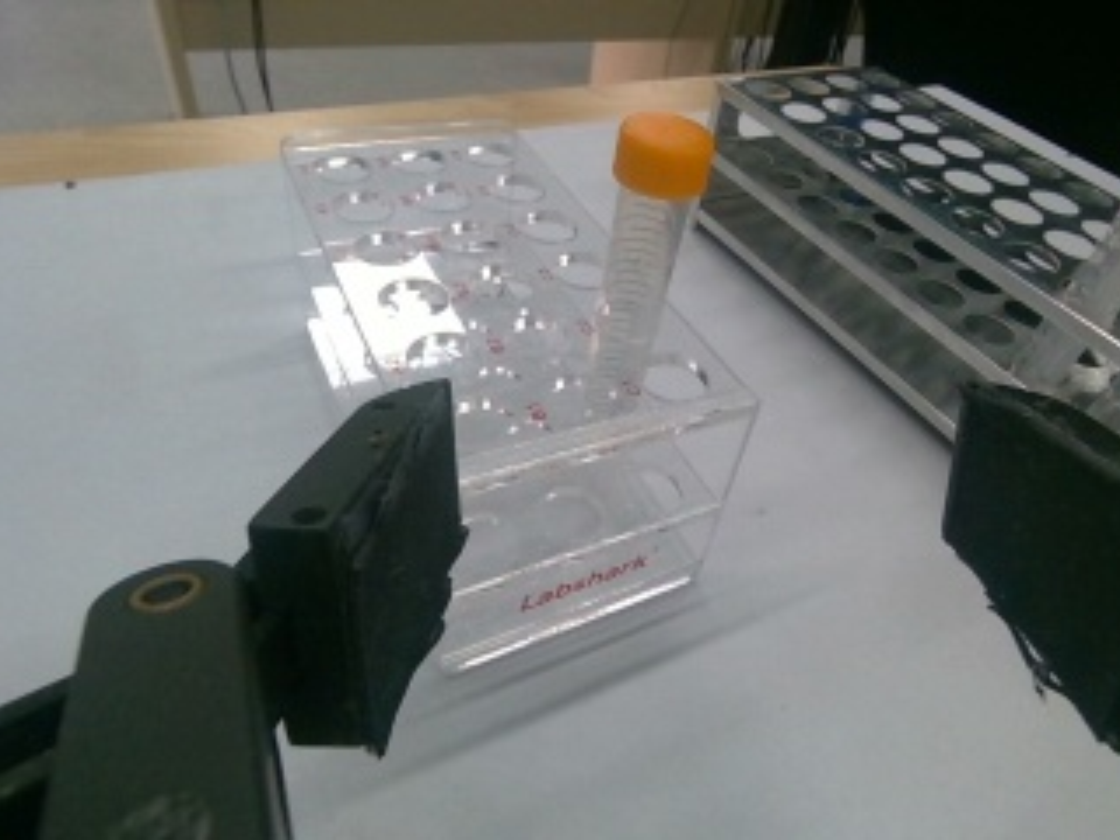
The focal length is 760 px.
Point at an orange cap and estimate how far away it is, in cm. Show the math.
Position in the image: (666, 145)
Endpoints: (616, 146), (709, 164)
Size in pixels = √((709 − 616)² + (164 − 146)²) = 95 px
Physical size ≈ 2.0 cm
Distance from the camera = focal length × physical size / size in pixels = 760 × 2.0 / 95 = 16.0 cm
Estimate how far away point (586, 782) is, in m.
0.179
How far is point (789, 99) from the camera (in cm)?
32.5
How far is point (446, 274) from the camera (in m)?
0.201
